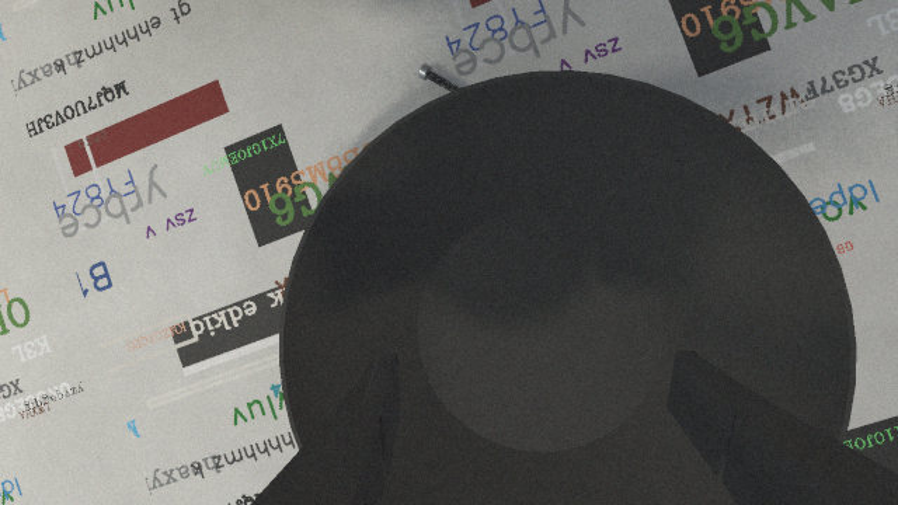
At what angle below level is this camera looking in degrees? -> roughly 84 degrees
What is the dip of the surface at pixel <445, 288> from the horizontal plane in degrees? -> roughly 0 degrees
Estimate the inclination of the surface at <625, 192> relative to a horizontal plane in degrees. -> roughly 40 degrees
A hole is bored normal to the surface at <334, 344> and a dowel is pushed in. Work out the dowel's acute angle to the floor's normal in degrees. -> roughly 45 degrees
